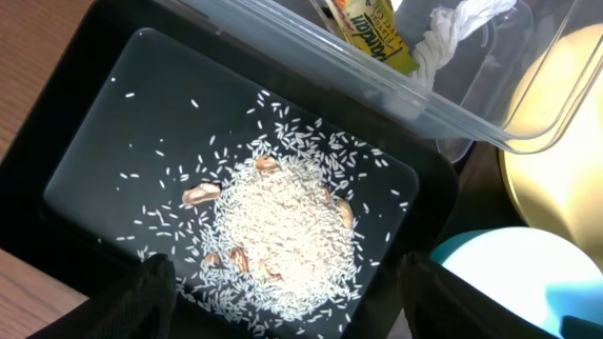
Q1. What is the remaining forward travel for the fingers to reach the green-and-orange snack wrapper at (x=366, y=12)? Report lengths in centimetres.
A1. About 18.6 cm

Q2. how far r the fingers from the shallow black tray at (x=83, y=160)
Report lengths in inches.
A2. About 8.8 in

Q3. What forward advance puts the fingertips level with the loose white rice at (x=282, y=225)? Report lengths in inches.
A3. About 5.0 in

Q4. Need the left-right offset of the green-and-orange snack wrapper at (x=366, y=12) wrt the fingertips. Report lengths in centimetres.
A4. 5.8 cm right

